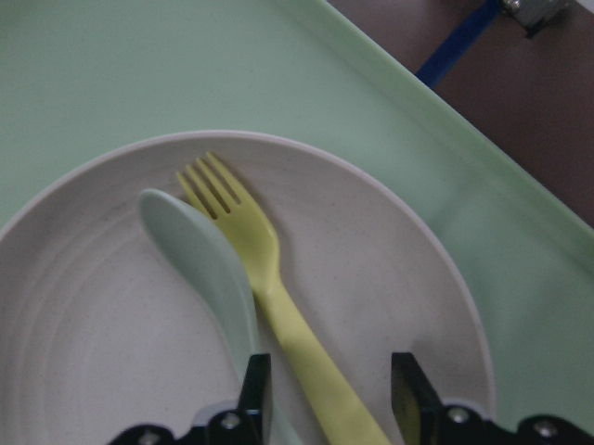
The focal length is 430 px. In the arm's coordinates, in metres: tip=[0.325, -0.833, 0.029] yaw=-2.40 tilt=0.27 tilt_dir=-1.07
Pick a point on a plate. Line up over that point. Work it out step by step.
Plate: pixel (112, 347)
Going straight down, the gripper lands at: (327, 373)
Gap right in the picture ≈ -0.088 m
Gap up in the picture ≈ 0.010 m
Picture right, in the arm's axes = (cos(yaw), sin(yaw)) = (cos(-2.40), sin(-2.40)) = (-0.737, -0.675)
Picture up, in the arm's axes = (-sin(yaw), cos(yaw)) = (0.675, -0.737)
Move = gap right × picture right + gap up × picture up = -0.088 × (-0.737, -0.675) + 0.010 × (0.675, -0.737) = (0.072, 0.052) m
Goal = tip + move = (0.325, -0.833) + (0.072, 0.052) = (0.397, -0.781) m
Length of the move = √(0.072² + 0.052²) = 0.089 m
Already lined up (within 0.02 m)? 0.089 ≥ 0.02, so no
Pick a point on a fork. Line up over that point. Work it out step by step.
Fork: pixel (347, 422)
Going straight down, the gripper lands at: (327, 373)
Gap right in the picture ≈ 0.008 m
Gap up in the picture ≈ -0.018 m
Picture right, in the arm's axes = (cos(yaw), sin(yaw)) = (cos(-2.40), sin(-2.40)) = (-0.737, -0.675)
Picture up, in the arm's axes = (-sin(yaw), cos(yaw)) = (0.675, -0.737)
Move = gap right × picture right + gap up × picture up = 0.008 × (-0.737, -0.675) + (-0.018) × (0.675, -0.737) = (-0.018, 0.008) m
Goal = tip + move = (0.325, -0.833) + (-0.018, 0.008) = (0.307, -0.825) m
Length of the move = √((-0.018)² + 0.008²) = 0.01970 m
Already lined up (within 0.02 m)? 0.01970 < 0.02, so yes
